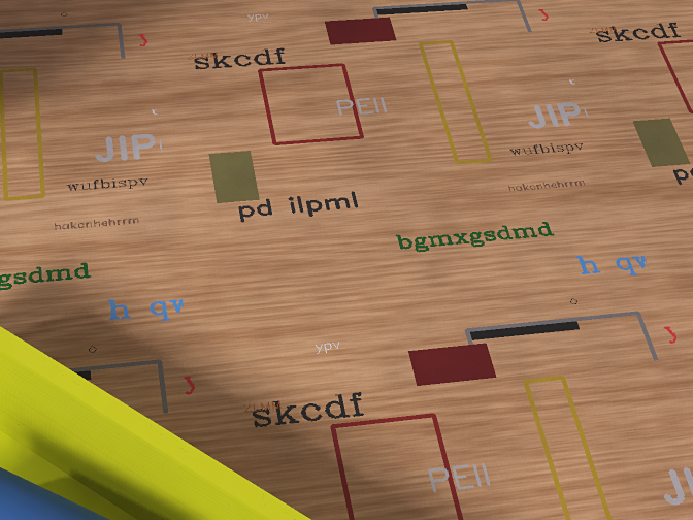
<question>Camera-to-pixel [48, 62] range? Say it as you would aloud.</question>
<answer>Eighty-one centimetres.</answer>
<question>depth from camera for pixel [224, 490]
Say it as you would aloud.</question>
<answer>Fifty-six centimetres.</answer>
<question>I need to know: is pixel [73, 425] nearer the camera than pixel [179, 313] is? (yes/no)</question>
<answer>Yes.</answer>
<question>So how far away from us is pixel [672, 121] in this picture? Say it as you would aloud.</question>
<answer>Eighty-two centimetres.</answer>
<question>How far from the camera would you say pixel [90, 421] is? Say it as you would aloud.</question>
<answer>Fifty-eight centimetres.</answer>
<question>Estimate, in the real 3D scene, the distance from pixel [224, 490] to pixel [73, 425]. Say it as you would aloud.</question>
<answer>Eight centimetres.</answer>
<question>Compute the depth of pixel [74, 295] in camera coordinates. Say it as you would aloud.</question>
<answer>Seventy centimetres.</answer>
